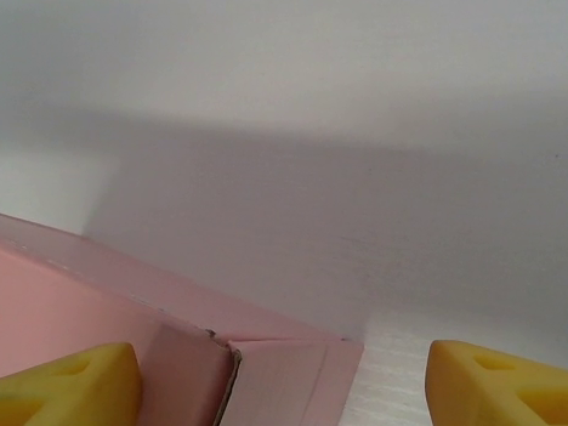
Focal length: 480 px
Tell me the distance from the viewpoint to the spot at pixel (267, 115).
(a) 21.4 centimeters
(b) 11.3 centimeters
(a) 21.4 centimeters
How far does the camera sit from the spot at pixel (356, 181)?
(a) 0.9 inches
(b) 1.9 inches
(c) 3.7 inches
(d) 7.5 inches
(d) 7.5 inches
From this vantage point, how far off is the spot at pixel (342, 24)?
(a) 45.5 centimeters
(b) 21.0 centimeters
(b) 21.0 centimeters
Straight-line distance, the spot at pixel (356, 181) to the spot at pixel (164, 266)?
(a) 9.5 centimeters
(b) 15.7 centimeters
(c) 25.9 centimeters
(a) 9.5 centimeters
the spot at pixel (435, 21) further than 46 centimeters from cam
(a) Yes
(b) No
(b) No
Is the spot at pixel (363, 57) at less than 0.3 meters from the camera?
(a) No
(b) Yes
(b) Yes
